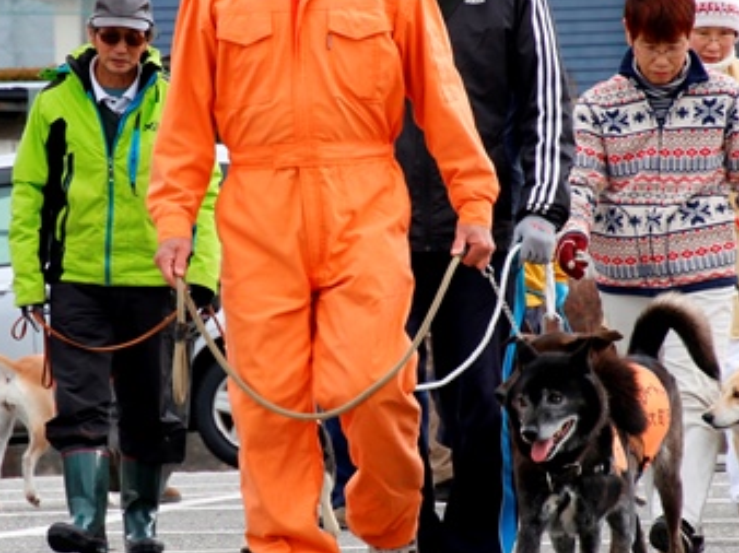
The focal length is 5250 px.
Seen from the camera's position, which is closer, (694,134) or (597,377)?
(597,377)

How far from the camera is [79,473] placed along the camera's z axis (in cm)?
2055

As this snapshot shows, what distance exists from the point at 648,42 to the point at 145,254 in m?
3.49

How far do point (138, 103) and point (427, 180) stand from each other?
5.55 metres

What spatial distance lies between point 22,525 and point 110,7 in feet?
15.2

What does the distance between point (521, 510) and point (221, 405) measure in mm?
15646

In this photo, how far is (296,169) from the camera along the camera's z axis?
14.0 m

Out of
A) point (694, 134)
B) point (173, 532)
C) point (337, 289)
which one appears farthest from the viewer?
point (173, 532)

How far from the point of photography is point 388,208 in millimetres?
14105

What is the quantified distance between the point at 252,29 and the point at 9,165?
56.9 feet

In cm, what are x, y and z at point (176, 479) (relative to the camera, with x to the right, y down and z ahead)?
(-116, 122, 3137)

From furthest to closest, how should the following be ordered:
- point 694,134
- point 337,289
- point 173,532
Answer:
point 173,532 → point 694,134 → point 337,289

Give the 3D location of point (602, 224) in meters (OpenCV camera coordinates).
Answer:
(0.80, -0.18, 18.12)

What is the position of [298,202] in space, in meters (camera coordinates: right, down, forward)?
(-0.19, -0.20, 14.00)

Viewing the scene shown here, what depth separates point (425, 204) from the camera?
50.3 feet

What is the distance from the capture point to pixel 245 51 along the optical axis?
1410cm

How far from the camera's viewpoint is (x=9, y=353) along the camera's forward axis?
100 ft

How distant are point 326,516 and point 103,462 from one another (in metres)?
0.92

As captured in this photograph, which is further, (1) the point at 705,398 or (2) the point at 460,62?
(1) the point at 705,398

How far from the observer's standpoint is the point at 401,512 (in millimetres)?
14749

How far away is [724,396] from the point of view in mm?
18837

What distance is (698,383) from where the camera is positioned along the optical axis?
1891 cm
